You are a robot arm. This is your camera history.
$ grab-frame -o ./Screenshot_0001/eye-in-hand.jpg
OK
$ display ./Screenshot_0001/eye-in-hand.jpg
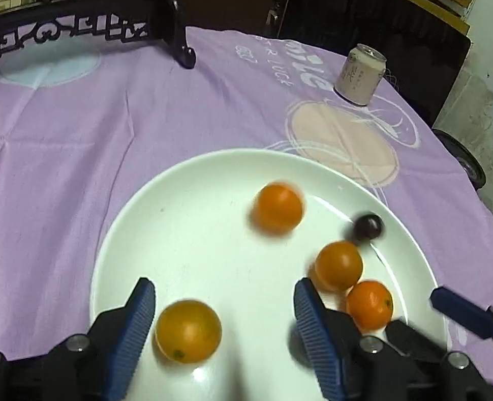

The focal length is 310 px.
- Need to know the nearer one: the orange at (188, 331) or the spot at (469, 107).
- The orange at (188, 331)
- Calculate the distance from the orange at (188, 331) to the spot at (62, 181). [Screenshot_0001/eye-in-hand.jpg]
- Approx. 6.6 inches
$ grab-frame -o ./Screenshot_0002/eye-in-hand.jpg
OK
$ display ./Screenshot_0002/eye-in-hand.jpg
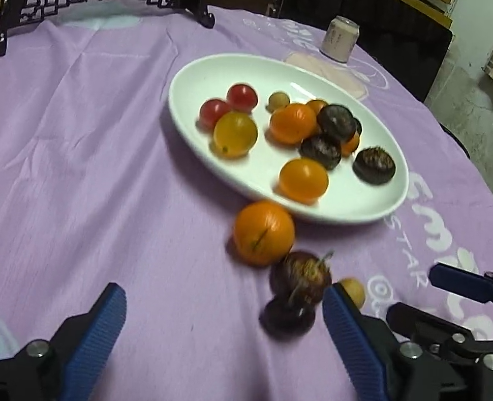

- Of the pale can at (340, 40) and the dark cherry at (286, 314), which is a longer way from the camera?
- The pale can
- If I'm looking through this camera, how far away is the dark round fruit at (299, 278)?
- Approx. 7.5 inches
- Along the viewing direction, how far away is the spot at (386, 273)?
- Approx. 9.5 inches
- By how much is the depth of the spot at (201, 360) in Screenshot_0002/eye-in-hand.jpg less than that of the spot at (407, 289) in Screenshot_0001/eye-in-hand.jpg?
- 3.0 inches
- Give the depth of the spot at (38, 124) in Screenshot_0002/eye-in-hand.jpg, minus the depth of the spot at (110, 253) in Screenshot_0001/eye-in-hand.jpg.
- 2.5 inches
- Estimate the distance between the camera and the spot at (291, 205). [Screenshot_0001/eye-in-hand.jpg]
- Approx. 9.0 inches
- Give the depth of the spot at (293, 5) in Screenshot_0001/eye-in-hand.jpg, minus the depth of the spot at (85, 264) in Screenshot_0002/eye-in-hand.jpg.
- 30.0 inches
